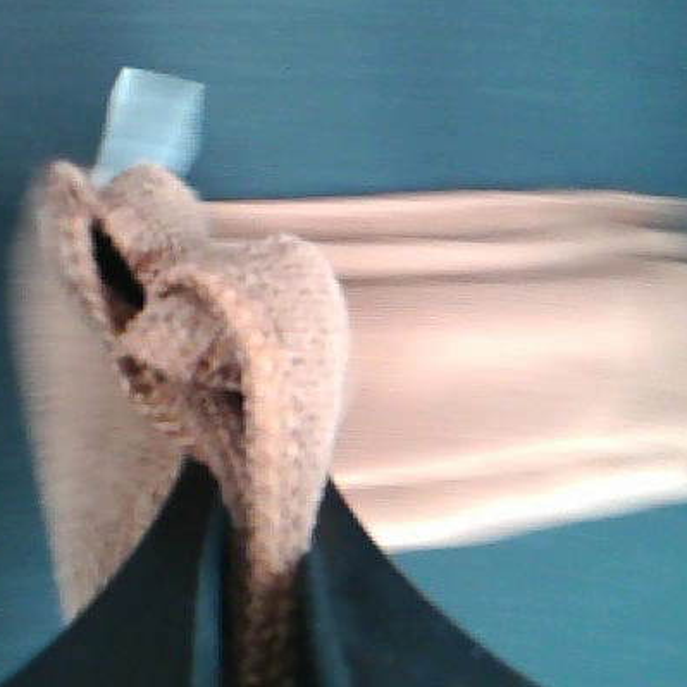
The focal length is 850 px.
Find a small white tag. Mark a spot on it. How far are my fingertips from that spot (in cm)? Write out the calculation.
Where the fingertips would meet: at (247, 514), depth ≈ 12.1 cm
Small white tag: at (152, 124), depth ≈ 24.6 cm
Ahead = object depth - fingertip depth = 24.6 - 12.1 = 12.5 cm
Right of the fingertips ≈ -2.8 cm
Down from the fingertips ≈ -8.0 cm
Total distance = sqrt(ahead^2 + right^2 + down^2) = sqrt(12.5^2 + (-2.8)^2 + (-8.0)^2) = 15.1 cm
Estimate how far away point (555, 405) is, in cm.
28.7
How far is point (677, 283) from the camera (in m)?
0.313
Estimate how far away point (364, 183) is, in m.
0.272
